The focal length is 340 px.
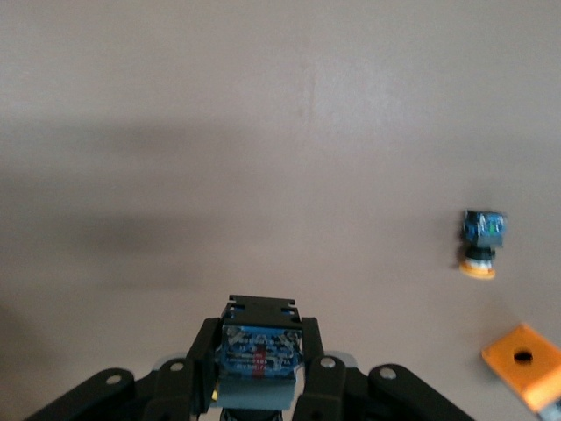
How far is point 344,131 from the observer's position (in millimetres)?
365

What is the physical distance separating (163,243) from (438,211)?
0.322m

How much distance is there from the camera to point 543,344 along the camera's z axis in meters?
0.427

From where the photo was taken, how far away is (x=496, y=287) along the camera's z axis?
0.442 metres

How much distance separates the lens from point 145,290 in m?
0.390

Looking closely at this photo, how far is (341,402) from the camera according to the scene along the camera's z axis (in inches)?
3.55

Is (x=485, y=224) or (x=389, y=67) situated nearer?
(x=389, y=67)

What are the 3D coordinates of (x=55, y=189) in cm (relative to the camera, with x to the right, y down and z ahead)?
(-23.5, -2.4, 34.9)

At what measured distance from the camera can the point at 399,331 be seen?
1.457ft

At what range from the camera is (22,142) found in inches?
13.11

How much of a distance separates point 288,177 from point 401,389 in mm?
289

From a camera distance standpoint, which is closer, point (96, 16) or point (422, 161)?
point (96, 16)

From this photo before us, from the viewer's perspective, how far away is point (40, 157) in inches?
13.33

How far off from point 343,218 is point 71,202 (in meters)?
0.295

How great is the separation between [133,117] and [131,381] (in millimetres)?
292

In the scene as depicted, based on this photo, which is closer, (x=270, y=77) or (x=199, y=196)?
(x=270, y=77)

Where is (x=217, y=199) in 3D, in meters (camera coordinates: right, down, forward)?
(-0.071, -0.013, 0.370)
